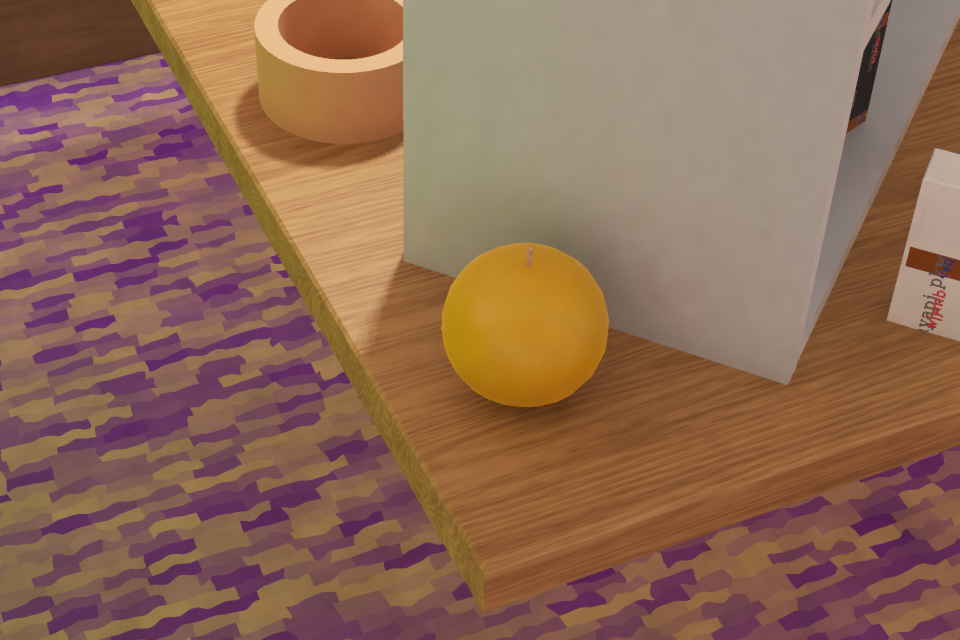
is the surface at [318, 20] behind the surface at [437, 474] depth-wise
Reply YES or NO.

YES.

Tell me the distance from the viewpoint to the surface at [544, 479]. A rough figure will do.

Around 30 inches.

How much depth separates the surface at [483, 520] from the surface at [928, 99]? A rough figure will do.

Around 10 inches.

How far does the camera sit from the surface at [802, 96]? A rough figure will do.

Around 28 inches.

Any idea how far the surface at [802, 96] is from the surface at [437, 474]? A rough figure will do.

Around 9 inches.

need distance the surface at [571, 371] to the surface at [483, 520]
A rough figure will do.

Around 3 inches.

